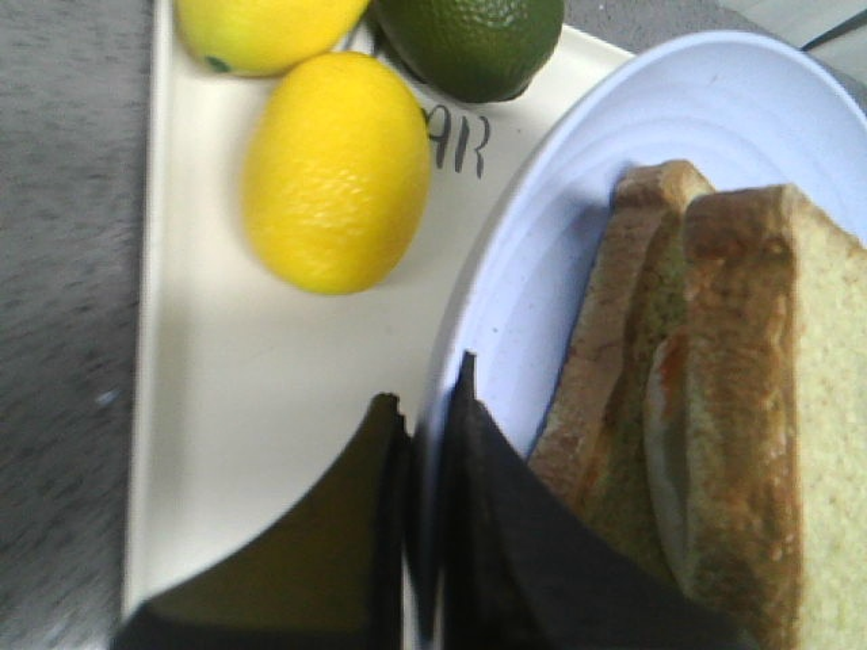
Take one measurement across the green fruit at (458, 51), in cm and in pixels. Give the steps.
True size ≈ 6.2 cm
Edges: (398, 51), (552, 51)
Size in pixels = 552 - 398 = 154 px
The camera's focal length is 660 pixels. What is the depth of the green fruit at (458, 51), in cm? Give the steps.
Depth = focal length · true size / size in pixels = 660 · 6.2 / 154 = 26.6 cm
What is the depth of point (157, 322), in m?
0.203
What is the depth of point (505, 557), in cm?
7.0
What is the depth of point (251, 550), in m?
0.071
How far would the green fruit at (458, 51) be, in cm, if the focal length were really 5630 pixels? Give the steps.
Depth = focal length · true size / size in pixels = 5630 · 6.2 / 154 = 226.7 cm
